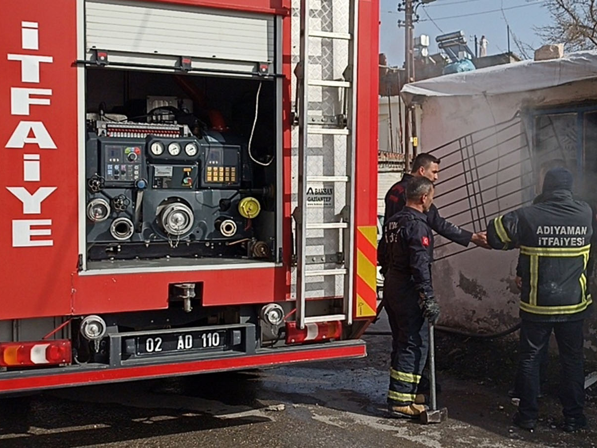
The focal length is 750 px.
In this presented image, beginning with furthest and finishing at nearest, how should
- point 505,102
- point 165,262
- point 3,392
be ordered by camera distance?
point 505,102, point 165,262, point 3,392

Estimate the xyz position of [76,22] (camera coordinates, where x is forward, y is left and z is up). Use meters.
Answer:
(4.11, 1.22, 1.11)

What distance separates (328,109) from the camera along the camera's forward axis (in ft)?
15.6

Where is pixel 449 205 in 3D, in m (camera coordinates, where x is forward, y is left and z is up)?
(7.55, -1.51, 0.18)

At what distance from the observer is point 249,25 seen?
459 cm

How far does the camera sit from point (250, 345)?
15.1 ft

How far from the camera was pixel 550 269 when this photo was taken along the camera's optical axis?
17.0 ft

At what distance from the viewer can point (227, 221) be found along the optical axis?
5110 mm

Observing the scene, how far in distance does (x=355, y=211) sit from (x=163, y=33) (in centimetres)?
160

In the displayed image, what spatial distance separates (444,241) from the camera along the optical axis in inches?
298

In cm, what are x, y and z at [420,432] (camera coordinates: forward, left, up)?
(510, -82, -141)

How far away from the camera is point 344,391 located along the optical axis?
6144mm

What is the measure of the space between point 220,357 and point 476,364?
9.88 feet

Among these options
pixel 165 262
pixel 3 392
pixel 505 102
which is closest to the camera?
pixel 3 392

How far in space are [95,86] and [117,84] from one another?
0.16 metres

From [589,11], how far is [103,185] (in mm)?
21341

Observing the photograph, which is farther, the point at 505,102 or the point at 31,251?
the point at 505,102

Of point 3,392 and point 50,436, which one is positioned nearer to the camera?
point 3,392

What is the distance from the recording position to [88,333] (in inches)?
166

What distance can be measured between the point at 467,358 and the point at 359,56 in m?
3.27

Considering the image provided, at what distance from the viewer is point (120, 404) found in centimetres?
572

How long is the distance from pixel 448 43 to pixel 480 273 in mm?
17875
